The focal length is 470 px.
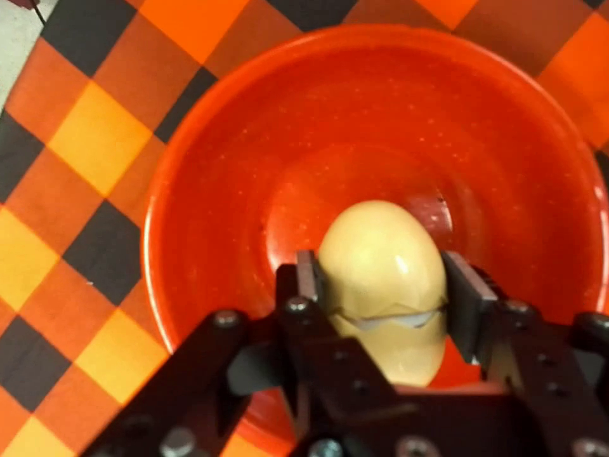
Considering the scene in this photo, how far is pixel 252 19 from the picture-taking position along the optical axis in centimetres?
21.1

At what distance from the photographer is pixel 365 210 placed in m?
0.160

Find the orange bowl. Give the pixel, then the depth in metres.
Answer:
(377, 95), 0.185 metres

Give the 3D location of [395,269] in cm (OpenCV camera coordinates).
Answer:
(2.9, 1.3, 14.8)

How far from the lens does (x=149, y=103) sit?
0.221m

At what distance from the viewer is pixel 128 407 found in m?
0.088

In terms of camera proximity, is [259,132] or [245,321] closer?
[245,321]

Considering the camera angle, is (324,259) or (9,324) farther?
(9,324)

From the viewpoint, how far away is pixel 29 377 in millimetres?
244

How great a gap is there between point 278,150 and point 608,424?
6.08 inches

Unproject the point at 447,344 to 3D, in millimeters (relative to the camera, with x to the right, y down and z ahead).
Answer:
(60, 49, 199)

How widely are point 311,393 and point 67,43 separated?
210 mm

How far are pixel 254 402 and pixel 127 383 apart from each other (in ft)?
0.305

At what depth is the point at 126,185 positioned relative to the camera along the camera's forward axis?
0.741ft

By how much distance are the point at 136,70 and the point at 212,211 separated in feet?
0.272

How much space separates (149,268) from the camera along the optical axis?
173 mm

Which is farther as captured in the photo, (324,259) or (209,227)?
(209,227)

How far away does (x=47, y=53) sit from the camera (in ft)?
0.732
